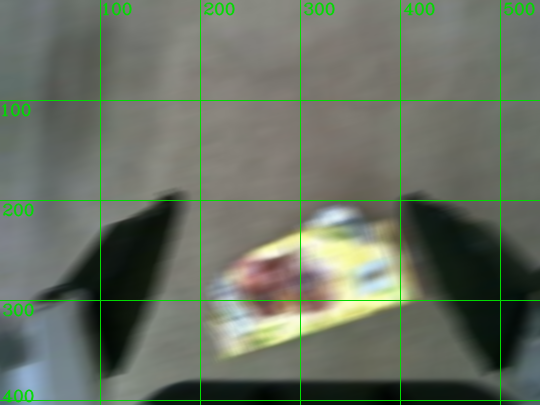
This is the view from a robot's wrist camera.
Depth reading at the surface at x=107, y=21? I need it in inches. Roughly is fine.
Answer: ~17in.
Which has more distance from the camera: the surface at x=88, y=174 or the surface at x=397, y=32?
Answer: The surface at x=88, y=174.
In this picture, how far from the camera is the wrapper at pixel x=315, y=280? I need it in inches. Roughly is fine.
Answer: ~10in.
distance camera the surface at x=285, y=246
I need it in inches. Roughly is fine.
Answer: ~11in.
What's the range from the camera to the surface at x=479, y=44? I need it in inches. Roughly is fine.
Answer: ~9in.
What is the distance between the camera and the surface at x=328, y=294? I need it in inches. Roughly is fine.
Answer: ~10in.
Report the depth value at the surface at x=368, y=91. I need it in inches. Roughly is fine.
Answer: ~10in.
